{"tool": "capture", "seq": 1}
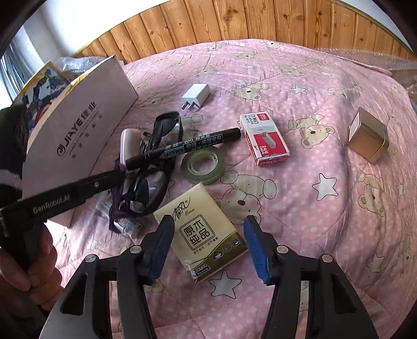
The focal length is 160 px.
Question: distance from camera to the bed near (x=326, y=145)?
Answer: 0.146 m.

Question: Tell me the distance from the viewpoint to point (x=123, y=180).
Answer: 0.157 m.

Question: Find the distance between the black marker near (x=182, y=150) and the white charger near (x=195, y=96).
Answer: 0.103 m.

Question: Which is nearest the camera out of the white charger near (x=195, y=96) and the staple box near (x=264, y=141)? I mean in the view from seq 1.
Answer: The staple box.

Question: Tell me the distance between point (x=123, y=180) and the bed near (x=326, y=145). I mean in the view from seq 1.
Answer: 0.230 m.

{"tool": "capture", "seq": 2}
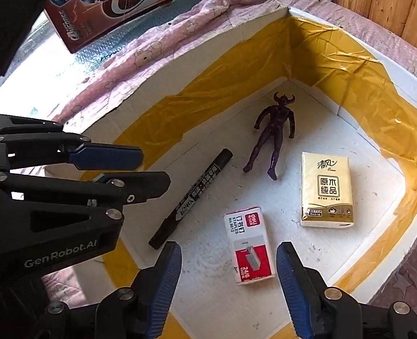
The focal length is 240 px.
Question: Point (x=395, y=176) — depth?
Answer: 0.225 m.

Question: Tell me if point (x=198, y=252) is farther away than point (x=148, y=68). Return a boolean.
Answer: False

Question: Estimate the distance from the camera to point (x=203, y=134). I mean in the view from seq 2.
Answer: 0.293 m.

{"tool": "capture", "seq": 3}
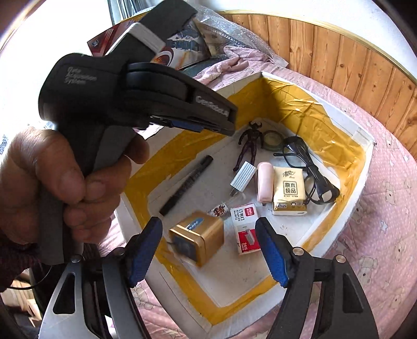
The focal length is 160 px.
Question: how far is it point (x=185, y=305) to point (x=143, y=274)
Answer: 0.071 m.

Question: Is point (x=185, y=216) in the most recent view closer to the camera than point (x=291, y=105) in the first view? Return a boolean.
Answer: False

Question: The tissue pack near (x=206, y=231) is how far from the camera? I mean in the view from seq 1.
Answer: 0.122 m.

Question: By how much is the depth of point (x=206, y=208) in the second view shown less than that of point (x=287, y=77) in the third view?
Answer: 0.148 m.

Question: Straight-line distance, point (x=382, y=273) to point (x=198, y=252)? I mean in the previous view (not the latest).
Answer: 0.178 m.

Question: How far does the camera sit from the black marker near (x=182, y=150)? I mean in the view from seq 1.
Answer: 0.173 m.

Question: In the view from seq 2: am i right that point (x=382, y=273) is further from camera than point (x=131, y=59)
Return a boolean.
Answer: False

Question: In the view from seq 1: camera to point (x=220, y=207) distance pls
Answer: 0.154 m.

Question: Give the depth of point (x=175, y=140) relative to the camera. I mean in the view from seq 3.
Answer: 0.230 m.

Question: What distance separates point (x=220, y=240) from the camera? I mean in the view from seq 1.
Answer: 0.117 m.

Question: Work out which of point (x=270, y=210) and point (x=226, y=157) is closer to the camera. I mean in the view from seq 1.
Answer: Point (x=270, y=210).

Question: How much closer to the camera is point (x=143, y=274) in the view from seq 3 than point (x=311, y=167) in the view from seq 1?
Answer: 0.072 m.

